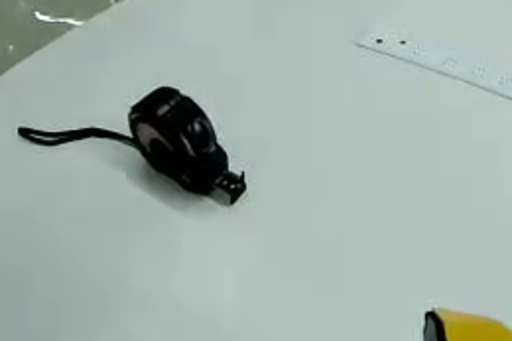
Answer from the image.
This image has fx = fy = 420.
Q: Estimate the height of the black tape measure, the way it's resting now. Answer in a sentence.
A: As it sits, the black tape measure is 83 mm tall.
